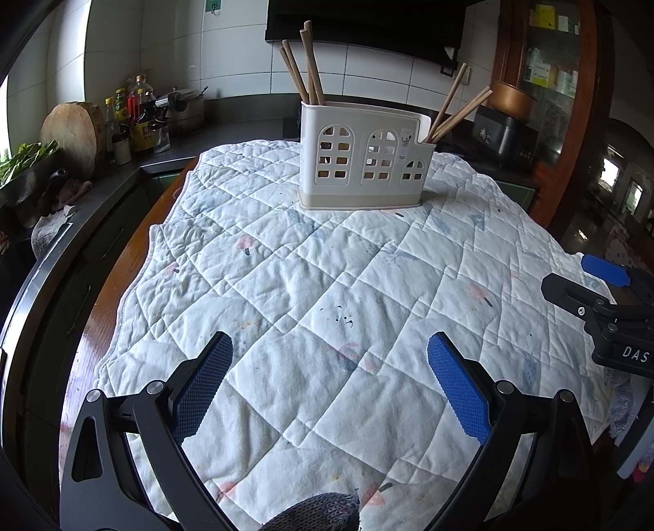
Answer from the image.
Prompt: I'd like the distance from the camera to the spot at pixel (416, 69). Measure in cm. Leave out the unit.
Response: 89.5

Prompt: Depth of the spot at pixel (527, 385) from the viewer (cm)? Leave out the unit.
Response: 15.9

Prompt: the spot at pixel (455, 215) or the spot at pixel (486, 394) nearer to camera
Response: spot at pixel (486, 394)

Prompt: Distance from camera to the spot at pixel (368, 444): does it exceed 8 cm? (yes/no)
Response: Yes.

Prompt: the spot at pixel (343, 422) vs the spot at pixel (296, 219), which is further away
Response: spot at pixel (296, 219)

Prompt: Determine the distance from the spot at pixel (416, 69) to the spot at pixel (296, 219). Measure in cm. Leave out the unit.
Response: 115.7

